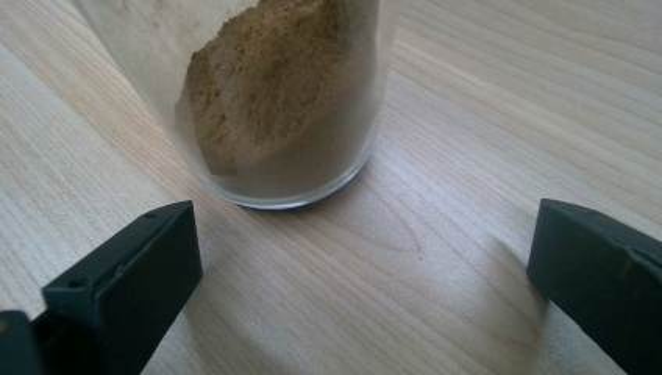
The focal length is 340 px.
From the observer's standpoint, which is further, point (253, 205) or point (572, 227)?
point (253, 205)

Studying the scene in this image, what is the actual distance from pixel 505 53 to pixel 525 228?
94mm

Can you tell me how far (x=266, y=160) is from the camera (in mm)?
97

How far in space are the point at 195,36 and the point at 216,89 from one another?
1.3 centimetres

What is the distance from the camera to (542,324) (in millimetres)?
112

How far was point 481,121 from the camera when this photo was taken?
0.150 metres

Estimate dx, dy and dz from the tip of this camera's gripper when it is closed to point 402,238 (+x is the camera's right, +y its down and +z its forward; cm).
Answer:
(1.8, 1.2, 1.4)

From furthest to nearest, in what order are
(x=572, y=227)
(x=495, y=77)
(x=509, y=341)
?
1. (x=495, y=77)
2. (x=509, y=341)
3. (x=572, y=227)

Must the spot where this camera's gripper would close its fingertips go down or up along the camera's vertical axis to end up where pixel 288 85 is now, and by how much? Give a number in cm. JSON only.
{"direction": "up", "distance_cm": 3.0}

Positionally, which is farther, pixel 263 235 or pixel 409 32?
pixel 409 32

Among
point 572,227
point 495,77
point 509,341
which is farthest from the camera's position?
point 495,77

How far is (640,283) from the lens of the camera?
0.061m

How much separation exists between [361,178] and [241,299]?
6.4cm

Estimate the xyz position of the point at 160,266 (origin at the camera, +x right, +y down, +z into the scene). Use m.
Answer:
(-0.037, 0.017, 0.074)

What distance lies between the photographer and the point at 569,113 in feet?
0.498

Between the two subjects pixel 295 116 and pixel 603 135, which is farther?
pixel 603 135

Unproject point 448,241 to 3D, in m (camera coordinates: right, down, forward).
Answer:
(0.044, 0.020, 0.126)

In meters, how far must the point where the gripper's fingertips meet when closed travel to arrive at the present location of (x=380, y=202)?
0.024

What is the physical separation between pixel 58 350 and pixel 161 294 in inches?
0.85

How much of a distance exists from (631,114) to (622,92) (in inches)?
0.50

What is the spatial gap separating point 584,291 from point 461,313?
1.86 inches

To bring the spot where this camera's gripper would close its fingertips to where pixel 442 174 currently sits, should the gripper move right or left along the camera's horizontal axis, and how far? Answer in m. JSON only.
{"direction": "right", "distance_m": 0.037}

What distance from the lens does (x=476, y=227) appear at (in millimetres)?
128

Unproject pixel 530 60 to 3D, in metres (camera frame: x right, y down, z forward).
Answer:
(0.099, -0.063, 0.167)

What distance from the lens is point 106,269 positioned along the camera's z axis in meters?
0.061

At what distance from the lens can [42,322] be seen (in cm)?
5.5

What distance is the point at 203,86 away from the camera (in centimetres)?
7.5
